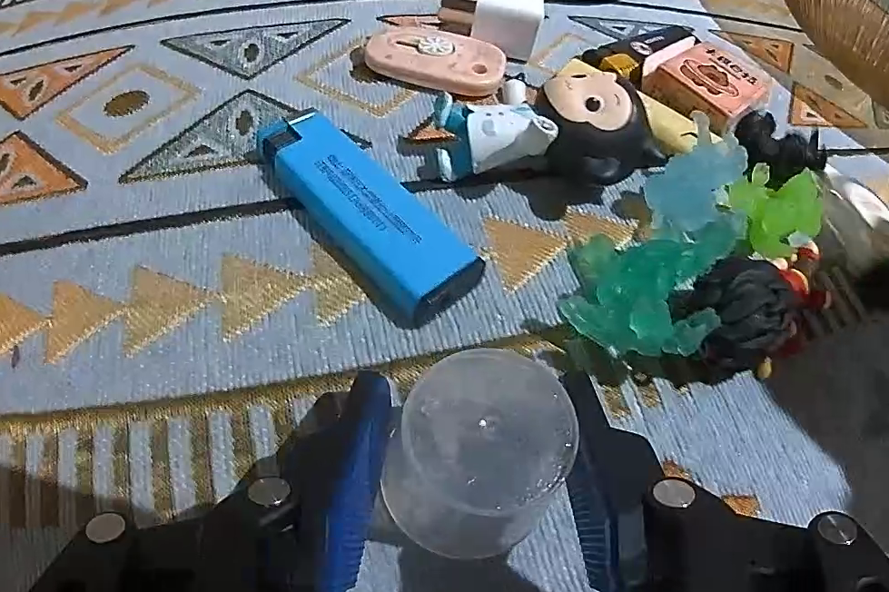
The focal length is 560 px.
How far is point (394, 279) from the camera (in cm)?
14.1
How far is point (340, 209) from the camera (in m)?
0.151
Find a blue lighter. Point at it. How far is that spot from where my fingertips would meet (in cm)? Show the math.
Where the fingertips would meet: at (467, 388), depth ≈ 13.1 cm
Blue lighter: at (368, 219), depth ≈ 15.0 cm
Ahead = object depth - fingertip depth = 15.0 - 13.1 = 1.9 cm
Right of the fingertips ≈ -2.7 cm
Down from the fingertips ≈ -4.1 cm
Distance = √(ahead² + right² + down²) = √(1.9² + (-2.7)² + (-4.1)²) = 5.3 cm
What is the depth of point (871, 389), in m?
0.156
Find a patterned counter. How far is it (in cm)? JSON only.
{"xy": [66, 201], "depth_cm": 14.8}
